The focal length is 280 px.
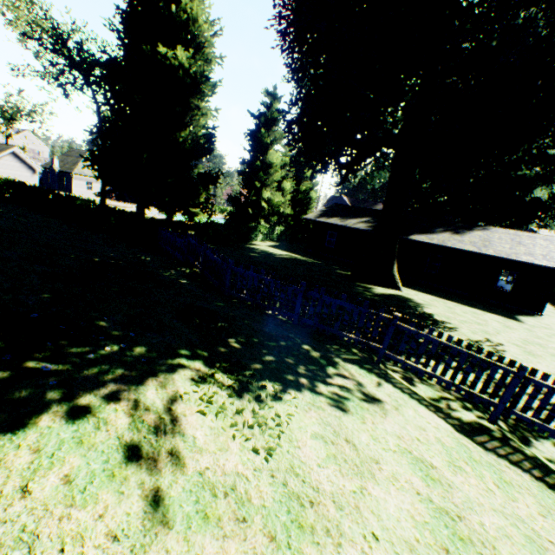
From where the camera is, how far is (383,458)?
3873mm

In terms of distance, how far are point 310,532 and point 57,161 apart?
206 ft

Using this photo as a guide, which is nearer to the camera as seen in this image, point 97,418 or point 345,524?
point 345,524

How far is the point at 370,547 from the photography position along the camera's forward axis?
8.52ft

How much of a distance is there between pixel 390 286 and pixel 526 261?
928cm

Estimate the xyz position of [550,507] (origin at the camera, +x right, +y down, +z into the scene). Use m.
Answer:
(4.24, 3.58, 4.32)

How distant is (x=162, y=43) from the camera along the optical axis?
2502 centimetres

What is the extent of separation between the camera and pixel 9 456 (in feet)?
7.81

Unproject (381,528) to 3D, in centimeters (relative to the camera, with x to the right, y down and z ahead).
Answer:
(106, 255, 282)

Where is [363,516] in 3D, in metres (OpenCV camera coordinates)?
(0.89, 2.47, 2.86)

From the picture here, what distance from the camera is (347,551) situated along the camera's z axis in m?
2.50

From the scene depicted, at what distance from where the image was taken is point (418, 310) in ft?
51.5

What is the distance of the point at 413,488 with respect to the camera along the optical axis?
3531 millimetres

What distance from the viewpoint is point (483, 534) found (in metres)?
3.22

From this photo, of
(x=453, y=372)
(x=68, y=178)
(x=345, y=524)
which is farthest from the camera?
(x=68, y=178)

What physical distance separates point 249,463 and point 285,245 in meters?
29.8

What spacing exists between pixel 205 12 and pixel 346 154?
17903mm

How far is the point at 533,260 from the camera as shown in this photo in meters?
19.2

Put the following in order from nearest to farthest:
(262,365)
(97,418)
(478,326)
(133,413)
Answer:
1. (97,418)
2. (133,413)
3. (262,365)
4. (478,326)

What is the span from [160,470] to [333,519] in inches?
69.5

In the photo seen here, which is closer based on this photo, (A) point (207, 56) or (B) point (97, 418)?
(B) point (97, 418)

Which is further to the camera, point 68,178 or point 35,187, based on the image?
point 68,178

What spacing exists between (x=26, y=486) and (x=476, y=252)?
2547 cm
